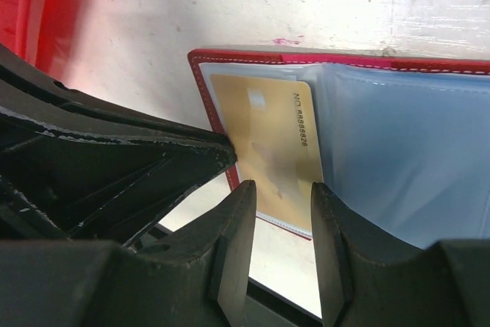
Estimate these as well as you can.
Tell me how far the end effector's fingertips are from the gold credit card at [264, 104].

38 millimeters

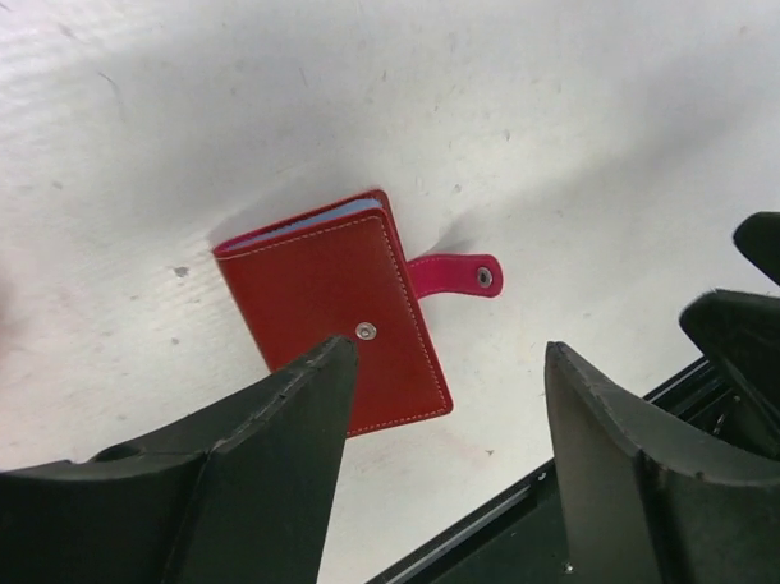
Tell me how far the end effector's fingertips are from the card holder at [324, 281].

95 millimeters

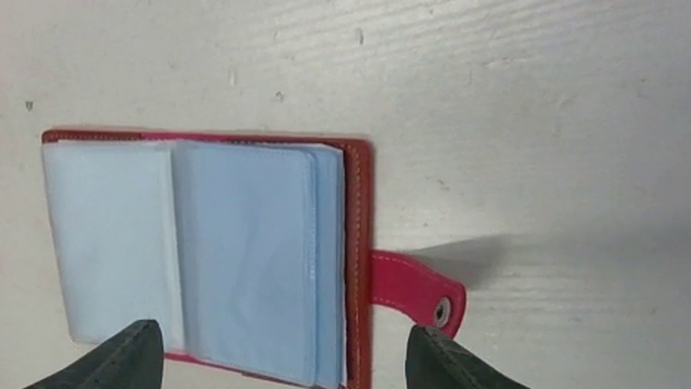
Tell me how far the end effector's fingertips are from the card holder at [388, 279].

98 millimeters

